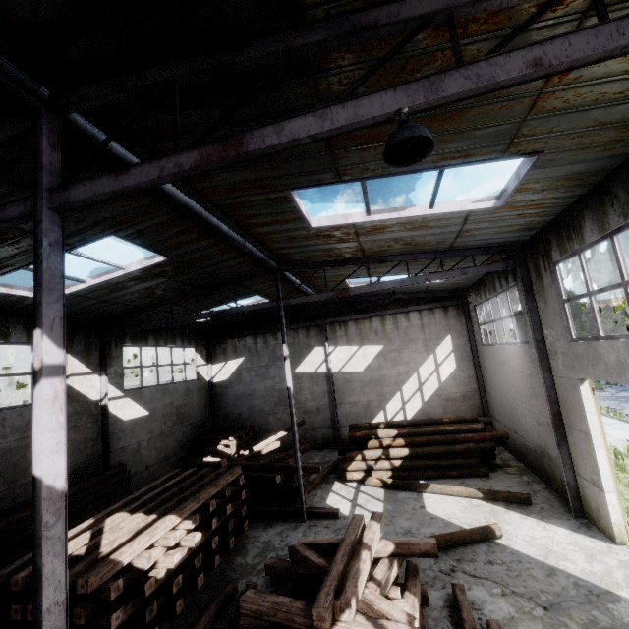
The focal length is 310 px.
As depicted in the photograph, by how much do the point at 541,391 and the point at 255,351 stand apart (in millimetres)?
14724

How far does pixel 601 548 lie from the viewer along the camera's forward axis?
7.35 meters

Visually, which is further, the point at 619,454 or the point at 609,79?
the point at 619,454

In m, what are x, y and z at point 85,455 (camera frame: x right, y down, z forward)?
(-8.55, 5.28, 11.77)

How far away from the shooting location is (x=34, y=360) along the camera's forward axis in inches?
130

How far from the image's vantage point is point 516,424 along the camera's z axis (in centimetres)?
1265

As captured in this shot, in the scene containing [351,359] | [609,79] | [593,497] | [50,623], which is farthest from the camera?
[351,359]

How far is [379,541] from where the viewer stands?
6.00 m

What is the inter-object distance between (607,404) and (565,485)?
17154mm

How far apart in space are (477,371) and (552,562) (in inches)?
408

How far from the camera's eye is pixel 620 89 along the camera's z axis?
396 centimetres

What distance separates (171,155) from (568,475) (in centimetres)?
1192

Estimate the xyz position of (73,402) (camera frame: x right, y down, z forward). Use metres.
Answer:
(-8.91, 3.25, 11.61)

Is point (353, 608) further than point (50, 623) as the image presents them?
Yes

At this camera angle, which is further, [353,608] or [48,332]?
[353,608]

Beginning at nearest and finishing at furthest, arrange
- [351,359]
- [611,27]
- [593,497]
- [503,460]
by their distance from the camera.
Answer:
[611,27] < [593,497] < [503,460] < [351,359]

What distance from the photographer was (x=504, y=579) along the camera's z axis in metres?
6.79

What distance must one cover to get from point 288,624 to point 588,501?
8.54 m

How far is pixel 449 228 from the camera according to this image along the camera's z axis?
27.6ft

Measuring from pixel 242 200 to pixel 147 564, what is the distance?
7480 millimetres

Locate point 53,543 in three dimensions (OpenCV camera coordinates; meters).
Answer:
(-2.61, 2.30, 3.15)

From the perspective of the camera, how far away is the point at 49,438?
128 inches

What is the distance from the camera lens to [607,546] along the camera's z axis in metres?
7.39
